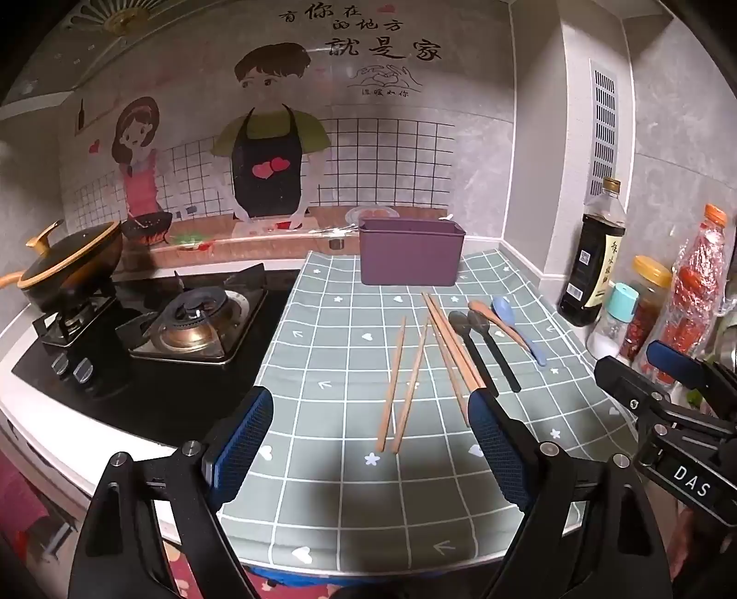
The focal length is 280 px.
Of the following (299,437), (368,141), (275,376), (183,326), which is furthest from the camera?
(368,141)

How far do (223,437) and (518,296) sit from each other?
52.5cm

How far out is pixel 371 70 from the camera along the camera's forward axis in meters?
0.418

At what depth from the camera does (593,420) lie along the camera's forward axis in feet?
0.784

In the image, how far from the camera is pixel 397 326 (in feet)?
1.357

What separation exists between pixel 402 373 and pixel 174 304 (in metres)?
0.380

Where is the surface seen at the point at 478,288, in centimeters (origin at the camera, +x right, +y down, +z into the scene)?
(20.9, -4.4, 51.4)

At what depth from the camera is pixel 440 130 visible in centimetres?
49.1

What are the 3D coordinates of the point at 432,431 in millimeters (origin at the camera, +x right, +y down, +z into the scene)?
(63, 120, 259)

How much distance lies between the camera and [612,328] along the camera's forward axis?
30.3 centimetres

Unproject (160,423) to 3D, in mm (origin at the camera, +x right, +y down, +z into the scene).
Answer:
(-238, 127, 238)

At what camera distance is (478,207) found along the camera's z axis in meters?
0.584

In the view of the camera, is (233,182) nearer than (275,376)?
No

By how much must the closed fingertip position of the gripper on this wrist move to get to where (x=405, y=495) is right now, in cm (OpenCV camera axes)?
(3.0, 11.8, 6.7)

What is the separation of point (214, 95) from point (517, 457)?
29.03 inches

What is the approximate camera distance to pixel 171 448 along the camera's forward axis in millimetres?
215

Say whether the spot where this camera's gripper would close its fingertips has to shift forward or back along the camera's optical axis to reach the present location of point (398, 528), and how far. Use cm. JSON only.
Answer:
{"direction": "forward", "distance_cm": 3.8}

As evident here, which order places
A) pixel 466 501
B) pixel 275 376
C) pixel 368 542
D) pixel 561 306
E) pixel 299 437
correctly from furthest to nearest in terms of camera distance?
1. pixel 561 306
2. pixel 275 376
3. pixel 299 437
4. pixel 466 501
5. pixel 368 542

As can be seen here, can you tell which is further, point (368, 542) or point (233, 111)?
point (233, 111)

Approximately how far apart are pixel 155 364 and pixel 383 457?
33.4 cm

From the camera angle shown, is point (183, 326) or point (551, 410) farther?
point (183, 326)

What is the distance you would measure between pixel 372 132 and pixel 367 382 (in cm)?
48.1

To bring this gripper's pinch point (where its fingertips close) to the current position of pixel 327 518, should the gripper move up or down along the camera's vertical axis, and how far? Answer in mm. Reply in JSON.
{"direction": "down", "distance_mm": 127}

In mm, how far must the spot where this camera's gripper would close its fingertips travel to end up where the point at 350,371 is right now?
207

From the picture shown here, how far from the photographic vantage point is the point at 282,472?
0.214 m

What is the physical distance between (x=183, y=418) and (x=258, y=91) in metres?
0.610

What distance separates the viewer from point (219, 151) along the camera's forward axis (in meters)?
0.495
